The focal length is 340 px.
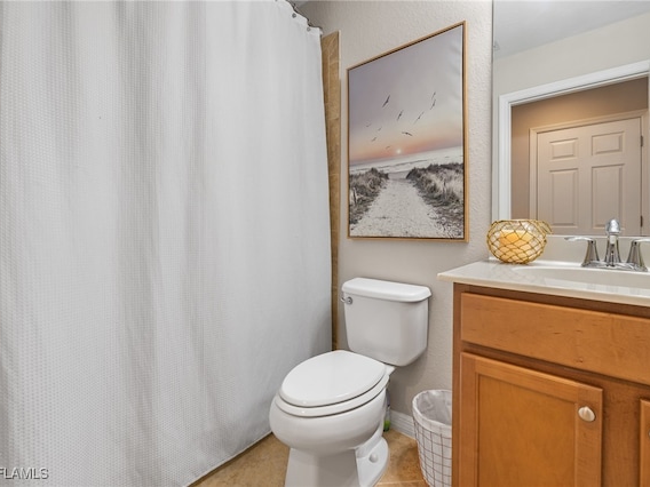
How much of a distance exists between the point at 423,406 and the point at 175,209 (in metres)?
1.30

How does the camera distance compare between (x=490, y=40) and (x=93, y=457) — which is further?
(x=490, y=40)

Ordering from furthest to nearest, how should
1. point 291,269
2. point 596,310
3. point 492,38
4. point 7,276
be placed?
point 291,269
point 492,38
point 7,276
point 596,310

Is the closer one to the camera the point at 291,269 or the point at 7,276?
the point at 7,276

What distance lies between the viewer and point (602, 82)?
113 cm

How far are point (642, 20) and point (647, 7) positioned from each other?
0.04 metres

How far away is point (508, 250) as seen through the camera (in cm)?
118

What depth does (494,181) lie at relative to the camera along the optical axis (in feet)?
4.35

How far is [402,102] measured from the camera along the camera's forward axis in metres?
1.55

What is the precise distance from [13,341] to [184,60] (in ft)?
3.42

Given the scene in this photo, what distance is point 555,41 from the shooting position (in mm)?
1208

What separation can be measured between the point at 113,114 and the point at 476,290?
1243 mm

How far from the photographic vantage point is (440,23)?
4.71ft

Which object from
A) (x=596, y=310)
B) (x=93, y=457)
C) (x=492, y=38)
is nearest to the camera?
(x=596, y=310)

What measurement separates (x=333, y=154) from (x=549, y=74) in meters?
1.02

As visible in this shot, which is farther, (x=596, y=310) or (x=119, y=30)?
(x=119, y=30)

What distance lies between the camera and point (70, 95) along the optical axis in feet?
3.30

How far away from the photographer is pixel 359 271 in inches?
69.5

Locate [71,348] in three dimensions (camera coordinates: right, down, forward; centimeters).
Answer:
(-74, 31, 101)

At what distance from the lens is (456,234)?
4.65ft

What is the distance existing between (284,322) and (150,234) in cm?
74

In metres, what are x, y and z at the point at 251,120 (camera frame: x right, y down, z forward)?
(-0.32, -0.54, 1.47)

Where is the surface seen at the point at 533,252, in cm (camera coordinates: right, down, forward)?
(73, 3, 116)
